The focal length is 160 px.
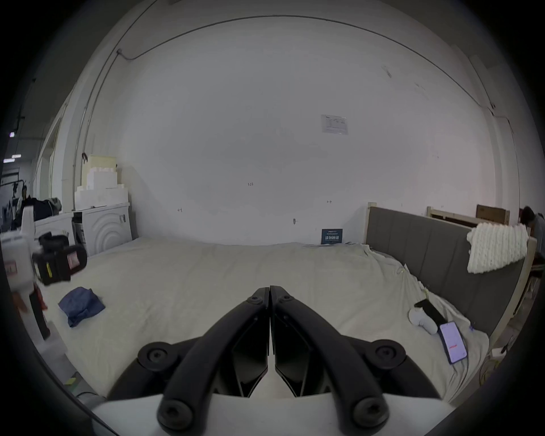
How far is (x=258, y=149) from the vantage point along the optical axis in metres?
1.16

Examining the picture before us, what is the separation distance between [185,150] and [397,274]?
5.555 ft

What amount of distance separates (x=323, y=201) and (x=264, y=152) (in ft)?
1.95

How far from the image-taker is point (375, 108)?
40.38 inches

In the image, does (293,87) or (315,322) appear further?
(293,87)

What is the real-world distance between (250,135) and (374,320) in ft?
4.37

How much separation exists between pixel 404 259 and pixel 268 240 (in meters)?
0.94

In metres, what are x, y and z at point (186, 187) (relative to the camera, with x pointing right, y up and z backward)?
(-0.725, 0.262, -1.225)

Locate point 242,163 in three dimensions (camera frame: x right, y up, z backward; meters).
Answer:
(-0.234, 0.426, -1.180)

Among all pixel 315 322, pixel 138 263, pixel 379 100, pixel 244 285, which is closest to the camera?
pixel 315 322

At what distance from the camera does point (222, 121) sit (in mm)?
1131

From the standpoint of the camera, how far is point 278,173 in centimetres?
118.1

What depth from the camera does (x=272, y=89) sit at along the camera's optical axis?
106.6 centimetres

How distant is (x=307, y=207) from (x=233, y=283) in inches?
31.43

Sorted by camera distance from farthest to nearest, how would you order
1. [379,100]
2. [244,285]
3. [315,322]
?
[379,100] → [244,285] → [315,322]

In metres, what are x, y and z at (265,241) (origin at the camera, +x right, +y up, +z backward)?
(-0.059, -0.178, -1.258)

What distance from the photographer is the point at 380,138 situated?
107.6 centimetres

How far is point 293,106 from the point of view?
1088mm

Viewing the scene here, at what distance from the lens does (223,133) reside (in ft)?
3.76

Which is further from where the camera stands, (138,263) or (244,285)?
(138,263)

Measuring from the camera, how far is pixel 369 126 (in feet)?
3.51

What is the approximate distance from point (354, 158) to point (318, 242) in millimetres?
742
